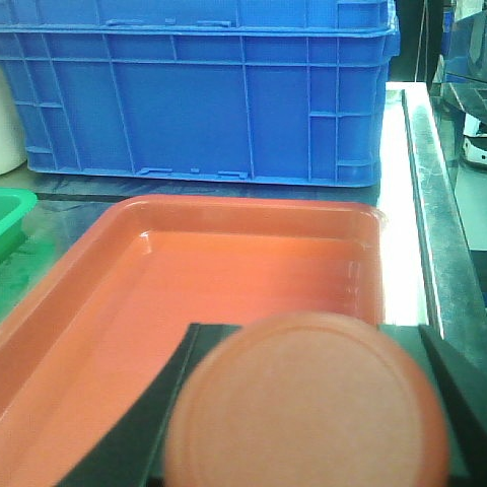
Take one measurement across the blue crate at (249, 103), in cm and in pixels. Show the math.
Real span ≈ 40.0 cm
Edge pixels: (19, 112), (385, 98)
Span in pixels = sqrt((385 - 19)^2 + (112 - 98)^2) = 366 px
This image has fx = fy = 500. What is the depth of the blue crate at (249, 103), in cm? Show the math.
Depth = focal length * real span / span in pixels = 500 * 40.0 / 366 = 54.6 cm
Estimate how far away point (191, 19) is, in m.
0.48
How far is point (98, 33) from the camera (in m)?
0.49
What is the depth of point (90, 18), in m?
0.49
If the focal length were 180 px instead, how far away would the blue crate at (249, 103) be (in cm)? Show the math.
Depth = focal length * real span / span in pixels = 180 * 40.0 / 366 = 19.7 cm
